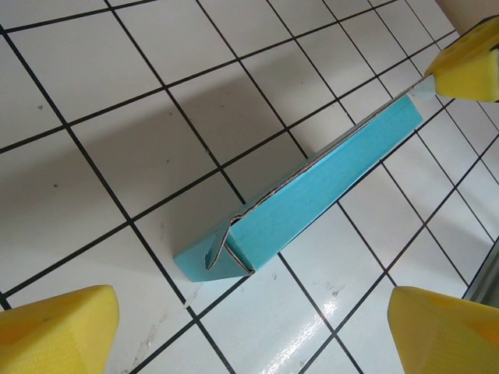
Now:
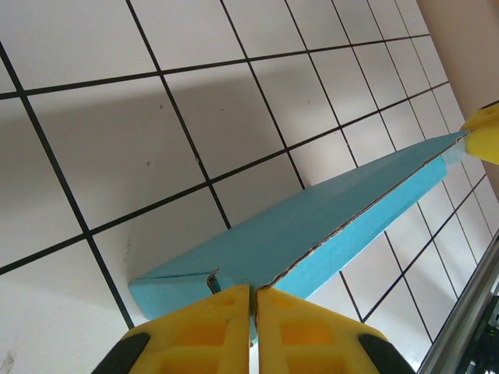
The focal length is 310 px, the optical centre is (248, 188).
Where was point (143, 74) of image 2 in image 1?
[151, 91]
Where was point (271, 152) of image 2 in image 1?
[272, 133]
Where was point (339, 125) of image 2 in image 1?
[336, 98]
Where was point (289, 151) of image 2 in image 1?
[289, 130]
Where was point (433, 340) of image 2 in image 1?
[468, 283]
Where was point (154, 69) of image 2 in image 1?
[160, 85]
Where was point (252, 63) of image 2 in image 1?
[242, 61]
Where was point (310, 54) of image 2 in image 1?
[297, 39]
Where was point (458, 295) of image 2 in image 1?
[494, 239]
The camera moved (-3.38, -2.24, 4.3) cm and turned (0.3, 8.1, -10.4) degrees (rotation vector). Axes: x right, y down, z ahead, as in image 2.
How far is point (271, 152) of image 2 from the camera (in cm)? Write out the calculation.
In image 1: (272, 133)
Lens distortion: small
Corrected for the turn = (272, 133) rotated by (-0.3, -8.1, 10.4) degrees = (238, 136)
Shift in x = 238 - 271 = -33 px
Pixels from centre = 238 - 248 = -10 px
Depth = (focal length * move right - pixels from centre * move ahead) / shift = (310 * (-3.38) - (-10) * 4.3) / (-33) = (-1047.8 - (-43)) / (-33) = -1004.8 / (-33) = 30.4 cm
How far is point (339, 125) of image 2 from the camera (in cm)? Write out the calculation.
In image 1: (336, 98)
Lens distortion: small
Corrected for the turn = (336, 98) rotated by (-0.3, -8.1, 10.4) degrees = (304, 116)
Shift in x = 304 - 339 = -35 px
Pixels from centre = 304 - 248 = 56 px
Depth = (focal length * move right - pixels from centre * move ahead) / shift = (310 * (-3.38) - 56 * 4.3) / (-35) = (-1047.8 - 240.8) / (-35) = -1288.6 / (-35) = 36.8 cm
